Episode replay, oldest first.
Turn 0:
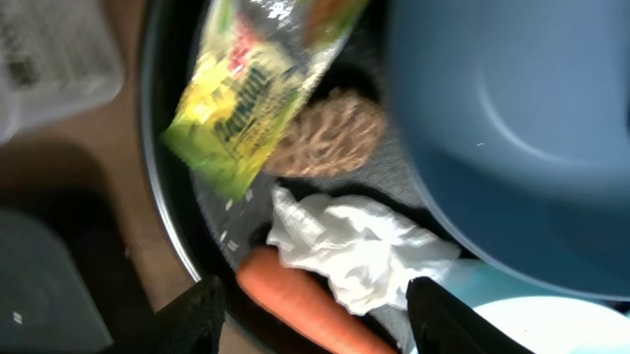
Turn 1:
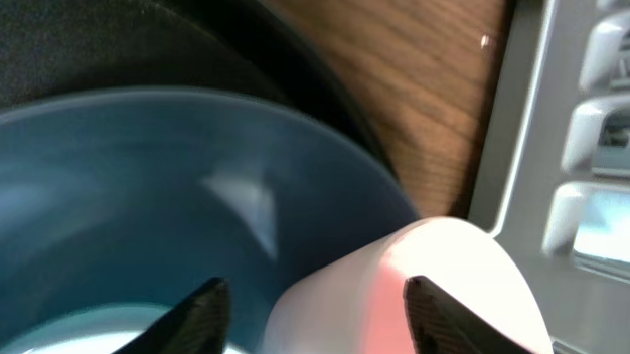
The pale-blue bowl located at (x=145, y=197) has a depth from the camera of 0.13 m.
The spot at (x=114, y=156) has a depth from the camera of 0.12 m.
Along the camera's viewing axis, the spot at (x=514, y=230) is 0.16 m out.
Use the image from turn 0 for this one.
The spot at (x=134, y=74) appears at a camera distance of 0.17 m.
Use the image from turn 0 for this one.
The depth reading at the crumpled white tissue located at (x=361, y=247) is 0.18 m.
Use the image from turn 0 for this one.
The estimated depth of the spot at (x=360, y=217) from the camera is 0.18 m.
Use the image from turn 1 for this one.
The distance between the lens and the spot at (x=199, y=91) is 0.13 m.
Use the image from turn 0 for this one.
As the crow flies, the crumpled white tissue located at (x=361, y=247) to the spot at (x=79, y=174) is 0.18 m.
